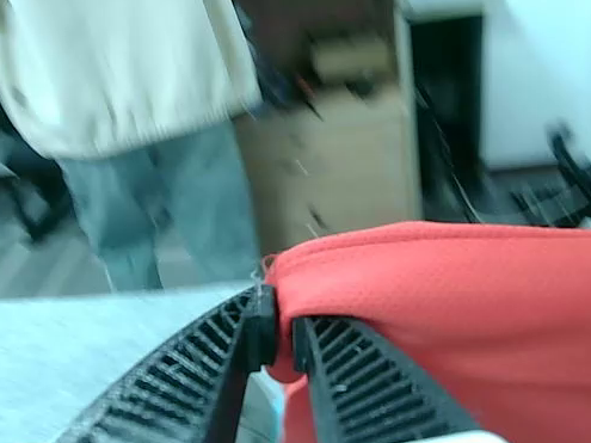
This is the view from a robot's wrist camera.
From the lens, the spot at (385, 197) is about 146.7 cm away.
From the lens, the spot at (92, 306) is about 70.1 cm away.
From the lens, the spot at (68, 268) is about 206.2 cm away.
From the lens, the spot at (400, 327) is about 12.6 cm away.
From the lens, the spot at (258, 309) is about 12.1 cm away.
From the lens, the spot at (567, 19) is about 156.7 cm away.
